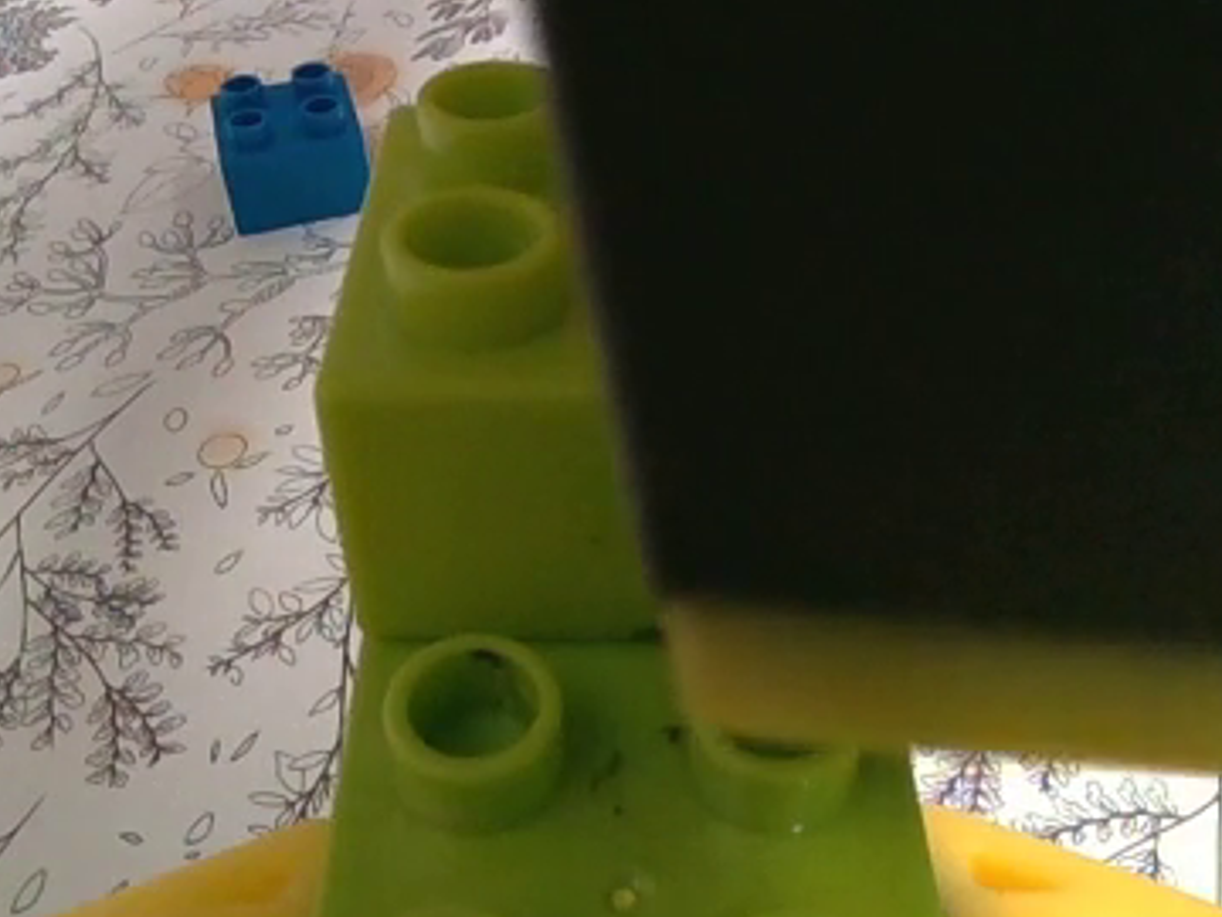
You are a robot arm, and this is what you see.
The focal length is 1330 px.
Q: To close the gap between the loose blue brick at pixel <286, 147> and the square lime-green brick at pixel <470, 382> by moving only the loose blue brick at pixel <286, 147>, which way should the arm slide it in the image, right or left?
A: right
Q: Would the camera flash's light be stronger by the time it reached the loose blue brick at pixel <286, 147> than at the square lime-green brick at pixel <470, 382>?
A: no
